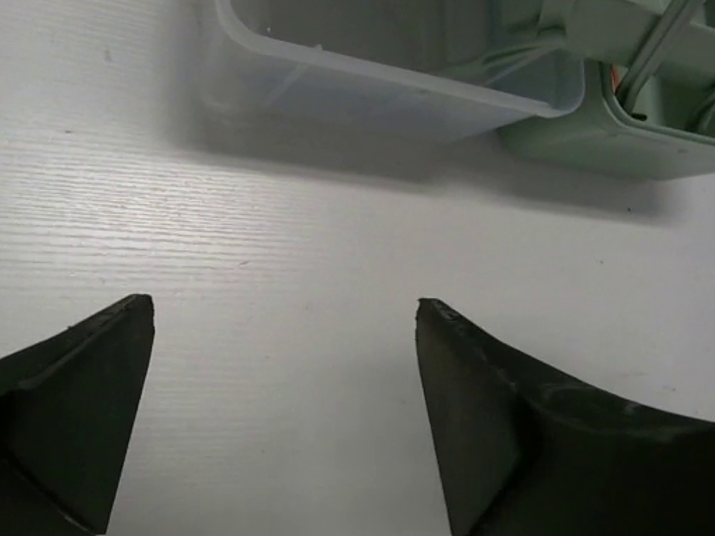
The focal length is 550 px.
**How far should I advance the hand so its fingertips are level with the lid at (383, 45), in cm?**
28.3cm

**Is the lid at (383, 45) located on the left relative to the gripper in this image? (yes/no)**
No

